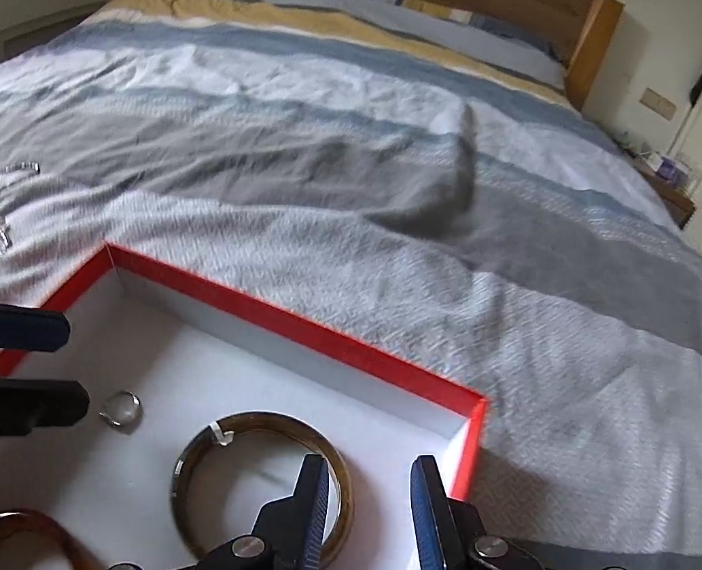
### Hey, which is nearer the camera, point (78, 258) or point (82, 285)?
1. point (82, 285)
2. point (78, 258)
1

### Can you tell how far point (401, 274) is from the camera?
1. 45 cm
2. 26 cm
2

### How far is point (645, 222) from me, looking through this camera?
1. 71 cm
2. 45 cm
2

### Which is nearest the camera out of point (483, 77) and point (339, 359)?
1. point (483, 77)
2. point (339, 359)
2

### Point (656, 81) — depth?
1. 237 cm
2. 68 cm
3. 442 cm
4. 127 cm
4

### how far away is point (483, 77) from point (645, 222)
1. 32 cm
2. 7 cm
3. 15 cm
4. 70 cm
4

